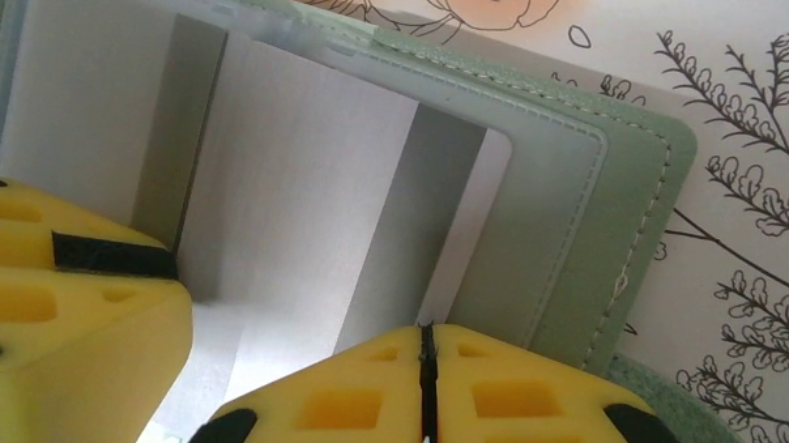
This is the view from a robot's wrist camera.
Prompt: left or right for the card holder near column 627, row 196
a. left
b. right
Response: b. right

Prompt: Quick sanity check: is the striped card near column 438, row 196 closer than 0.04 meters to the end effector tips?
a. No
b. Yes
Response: b. Yes

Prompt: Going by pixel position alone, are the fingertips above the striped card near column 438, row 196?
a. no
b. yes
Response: a. no

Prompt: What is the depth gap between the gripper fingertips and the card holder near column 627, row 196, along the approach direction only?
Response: 7 millimeters

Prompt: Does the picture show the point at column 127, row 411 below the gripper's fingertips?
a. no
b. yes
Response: b. yes

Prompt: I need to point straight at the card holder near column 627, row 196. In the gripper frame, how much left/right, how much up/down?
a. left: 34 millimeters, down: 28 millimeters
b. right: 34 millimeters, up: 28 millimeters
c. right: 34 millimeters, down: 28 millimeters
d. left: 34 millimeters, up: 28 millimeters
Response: b. right: 34 millimeters, up: 28 millimeters

